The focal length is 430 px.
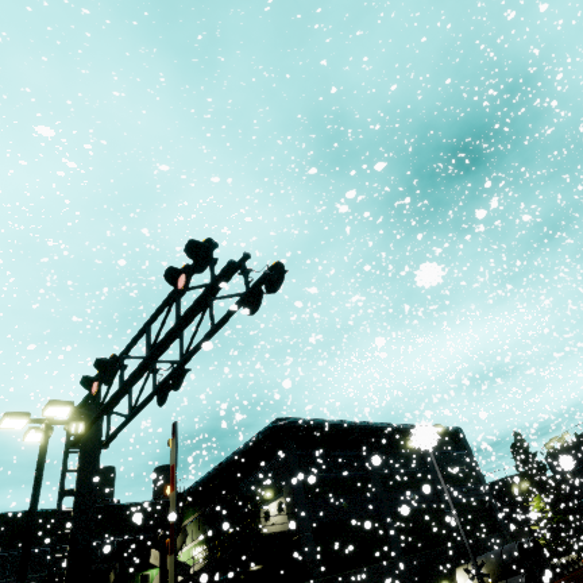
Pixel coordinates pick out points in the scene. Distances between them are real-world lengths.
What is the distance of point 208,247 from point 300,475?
295 inches

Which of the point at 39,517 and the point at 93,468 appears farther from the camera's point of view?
the point at 39,517

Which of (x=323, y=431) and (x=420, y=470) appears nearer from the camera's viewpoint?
(x=323, y=431)

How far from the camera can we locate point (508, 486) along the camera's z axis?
203ft

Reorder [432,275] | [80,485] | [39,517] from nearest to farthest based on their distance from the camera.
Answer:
1. [432,275]
2. [80,485]
3. [39,517]

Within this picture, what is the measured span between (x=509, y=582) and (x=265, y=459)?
18490 mm

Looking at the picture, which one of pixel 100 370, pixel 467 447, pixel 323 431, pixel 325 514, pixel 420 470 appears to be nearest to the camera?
pixel 100 370

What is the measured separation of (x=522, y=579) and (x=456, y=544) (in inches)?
308

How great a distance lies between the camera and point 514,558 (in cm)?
2993

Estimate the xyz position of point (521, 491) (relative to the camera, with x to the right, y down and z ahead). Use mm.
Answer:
(30448, 26286, 55858)

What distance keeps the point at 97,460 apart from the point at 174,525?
3.40 m

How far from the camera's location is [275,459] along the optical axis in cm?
3246

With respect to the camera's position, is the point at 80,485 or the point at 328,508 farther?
the point at 328,508

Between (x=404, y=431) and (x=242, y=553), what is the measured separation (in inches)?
631

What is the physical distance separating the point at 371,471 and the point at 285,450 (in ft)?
27.5

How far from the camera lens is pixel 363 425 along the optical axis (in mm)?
35558

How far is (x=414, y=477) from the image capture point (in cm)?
3824

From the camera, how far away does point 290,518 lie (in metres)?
29.5

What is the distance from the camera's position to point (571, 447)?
2100 inches

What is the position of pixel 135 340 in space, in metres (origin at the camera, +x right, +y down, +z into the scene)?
(-3.56, 1.13, 10.90)

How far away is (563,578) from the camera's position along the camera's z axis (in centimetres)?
2655

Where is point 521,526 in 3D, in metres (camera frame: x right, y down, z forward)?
(31.86, 32.26, 58.85)

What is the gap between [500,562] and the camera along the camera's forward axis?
30.7 metres
